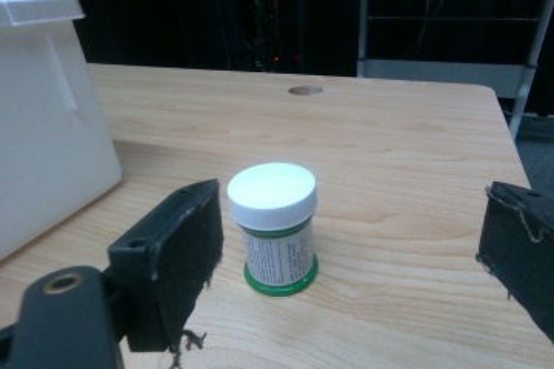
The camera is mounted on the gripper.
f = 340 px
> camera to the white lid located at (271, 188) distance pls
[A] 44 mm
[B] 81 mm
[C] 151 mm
C
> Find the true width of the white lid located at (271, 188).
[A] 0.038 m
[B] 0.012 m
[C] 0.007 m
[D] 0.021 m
A
